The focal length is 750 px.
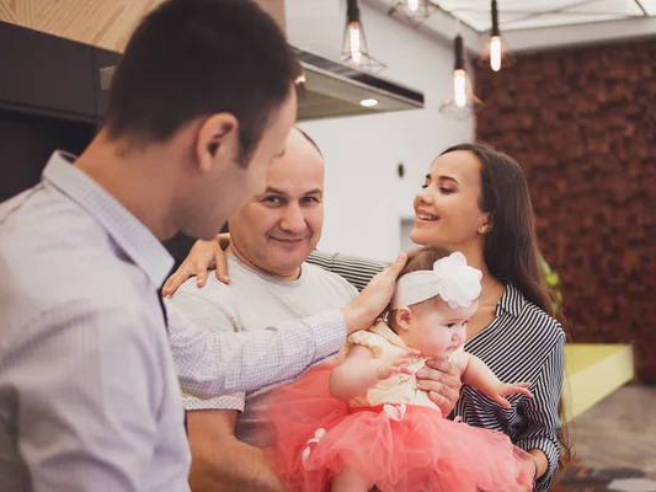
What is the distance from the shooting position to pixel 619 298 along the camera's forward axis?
25.8ft

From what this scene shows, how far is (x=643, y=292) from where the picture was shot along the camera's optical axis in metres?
7.79

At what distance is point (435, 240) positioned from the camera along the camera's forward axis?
214 cm

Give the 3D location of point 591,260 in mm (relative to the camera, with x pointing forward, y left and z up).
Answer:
(7943, -2766, -149)

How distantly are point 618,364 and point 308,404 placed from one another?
4586 millimetres

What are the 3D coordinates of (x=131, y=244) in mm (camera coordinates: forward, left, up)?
(883, 232, 2)

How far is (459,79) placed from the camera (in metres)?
4.35

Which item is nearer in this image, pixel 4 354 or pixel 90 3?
pixel 4 354

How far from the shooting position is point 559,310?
7.86ft

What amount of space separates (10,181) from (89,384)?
307cm

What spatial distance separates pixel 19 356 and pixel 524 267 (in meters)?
1.64

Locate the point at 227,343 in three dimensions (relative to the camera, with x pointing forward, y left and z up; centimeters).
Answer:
(123, 17, -16)

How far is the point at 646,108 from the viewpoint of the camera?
777 centimetres

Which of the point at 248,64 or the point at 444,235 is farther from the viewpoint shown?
the point at 444,235

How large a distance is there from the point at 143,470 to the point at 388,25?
6243 mm

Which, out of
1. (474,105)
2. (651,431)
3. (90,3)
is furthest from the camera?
(474,105)

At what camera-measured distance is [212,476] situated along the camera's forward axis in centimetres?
150

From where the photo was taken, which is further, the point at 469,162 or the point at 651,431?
the point at 651,431

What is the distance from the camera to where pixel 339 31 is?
426cm

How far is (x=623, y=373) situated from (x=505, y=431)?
4.33 m

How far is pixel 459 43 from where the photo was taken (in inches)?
165

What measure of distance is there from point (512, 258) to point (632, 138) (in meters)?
6.34

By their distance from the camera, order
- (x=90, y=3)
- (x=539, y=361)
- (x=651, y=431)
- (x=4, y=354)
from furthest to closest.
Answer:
(x=651, y=431)
(x=90, y=3)
(x=539, y=361)
(x=4, y=354)
